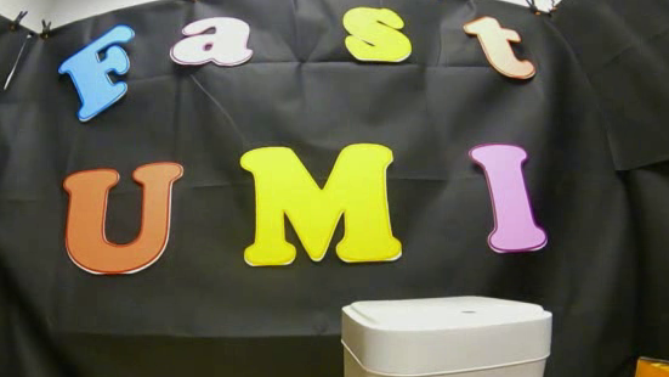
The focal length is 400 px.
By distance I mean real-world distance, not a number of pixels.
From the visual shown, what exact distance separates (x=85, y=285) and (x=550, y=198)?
1.130 metres

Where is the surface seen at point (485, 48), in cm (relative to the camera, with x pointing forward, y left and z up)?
(103.6, -46.0, 49.7)

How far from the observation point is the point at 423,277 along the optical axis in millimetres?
832

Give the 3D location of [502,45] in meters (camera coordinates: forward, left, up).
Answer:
(1.043, -0.524, 0.523)

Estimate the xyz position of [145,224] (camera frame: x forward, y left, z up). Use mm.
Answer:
(760, 402, -74)

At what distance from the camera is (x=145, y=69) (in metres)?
0.913

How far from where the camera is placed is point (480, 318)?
0.985ft

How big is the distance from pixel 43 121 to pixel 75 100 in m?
0.107

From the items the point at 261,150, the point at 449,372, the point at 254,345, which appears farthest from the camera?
the point at 261,150

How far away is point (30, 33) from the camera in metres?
0.920

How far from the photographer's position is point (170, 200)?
79.4 cm

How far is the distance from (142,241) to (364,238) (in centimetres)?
48.0

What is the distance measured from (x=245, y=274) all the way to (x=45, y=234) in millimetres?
479

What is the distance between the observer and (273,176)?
855 millimetres

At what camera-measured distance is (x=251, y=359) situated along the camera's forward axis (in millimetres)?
694

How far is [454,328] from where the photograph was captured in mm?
281

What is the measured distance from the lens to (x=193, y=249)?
763 millimetres

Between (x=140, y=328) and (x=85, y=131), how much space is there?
1.867 feet

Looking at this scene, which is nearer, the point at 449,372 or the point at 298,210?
the point at 449,372

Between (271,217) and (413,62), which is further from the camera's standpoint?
(413,62)

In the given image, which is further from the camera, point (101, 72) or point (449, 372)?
point (101, 72)

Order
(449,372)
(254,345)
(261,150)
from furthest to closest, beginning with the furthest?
1. (261,150)
2. (254,345)
3. (449,372)
